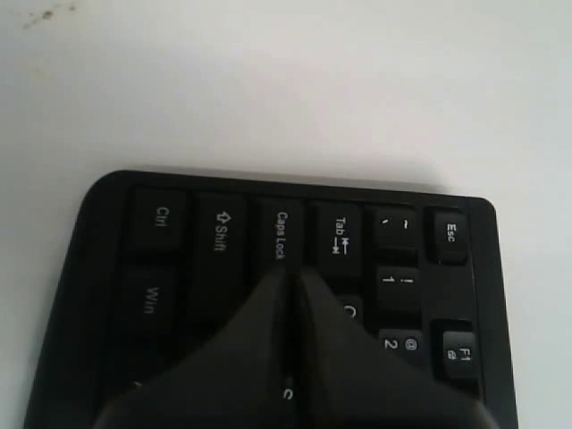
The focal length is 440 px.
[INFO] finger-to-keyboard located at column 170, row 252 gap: 0.042 metres
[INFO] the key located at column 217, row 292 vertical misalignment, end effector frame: Up: 0.001 metres
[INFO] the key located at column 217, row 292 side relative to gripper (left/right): Left
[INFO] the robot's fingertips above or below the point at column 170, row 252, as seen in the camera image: Below
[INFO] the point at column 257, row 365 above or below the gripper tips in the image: Below
